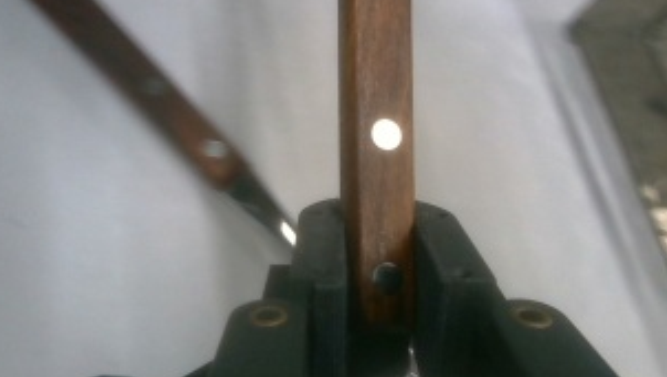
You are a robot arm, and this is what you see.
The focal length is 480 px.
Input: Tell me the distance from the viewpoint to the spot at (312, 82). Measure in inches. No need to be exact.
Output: Somewhere near 7 in.
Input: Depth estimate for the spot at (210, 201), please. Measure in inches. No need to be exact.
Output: 6 in.
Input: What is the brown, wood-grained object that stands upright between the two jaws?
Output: A utensil handle
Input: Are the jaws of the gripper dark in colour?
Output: Yes
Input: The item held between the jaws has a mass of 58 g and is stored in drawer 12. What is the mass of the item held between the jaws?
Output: The item held between the jaws has a mass of 58 g.
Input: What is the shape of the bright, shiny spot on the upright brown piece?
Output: Circular
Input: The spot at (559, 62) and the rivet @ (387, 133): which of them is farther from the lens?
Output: That would be the spot at (559, 62).
